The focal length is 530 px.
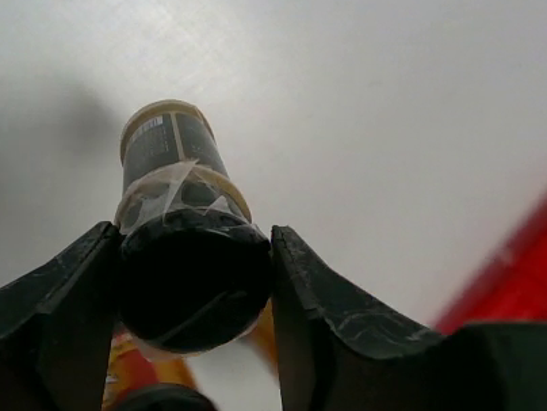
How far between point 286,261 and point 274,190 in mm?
223

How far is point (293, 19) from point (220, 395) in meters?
0.250

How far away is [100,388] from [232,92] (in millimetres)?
218

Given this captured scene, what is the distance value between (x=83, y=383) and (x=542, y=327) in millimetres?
92

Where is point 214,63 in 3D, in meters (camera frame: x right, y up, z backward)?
(-0.034, 0.081, -0.299)

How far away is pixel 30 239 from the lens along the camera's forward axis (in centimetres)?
28.6

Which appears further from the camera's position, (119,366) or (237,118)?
(237,118)

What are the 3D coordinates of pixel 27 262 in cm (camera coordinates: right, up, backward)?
(-13.9, -3.2, -28.9)

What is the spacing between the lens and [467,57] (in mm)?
368

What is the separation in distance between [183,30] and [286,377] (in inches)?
8.77

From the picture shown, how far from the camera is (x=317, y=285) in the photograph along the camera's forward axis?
100 mm

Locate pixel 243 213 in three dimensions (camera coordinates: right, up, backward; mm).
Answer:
(-9, -2, -150)

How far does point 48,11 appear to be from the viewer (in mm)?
256

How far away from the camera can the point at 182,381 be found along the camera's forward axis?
24.1cm

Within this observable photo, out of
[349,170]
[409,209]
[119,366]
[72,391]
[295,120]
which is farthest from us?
[409,209]

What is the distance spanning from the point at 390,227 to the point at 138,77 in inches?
8.00

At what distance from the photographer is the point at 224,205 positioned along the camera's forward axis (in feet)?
0.458

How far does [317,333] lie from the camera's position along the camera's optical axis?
3.21 inches

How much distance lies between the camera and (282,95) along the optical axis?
32.2 centimetres

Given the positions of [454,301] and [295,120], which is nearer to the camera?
[295,120]

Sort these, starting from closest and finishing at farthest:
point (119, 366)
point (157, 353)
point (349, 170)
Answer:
1. point (157, 353)
2. point (119, 366)
3. point (349, 170)

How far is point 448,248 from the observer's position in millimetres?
412
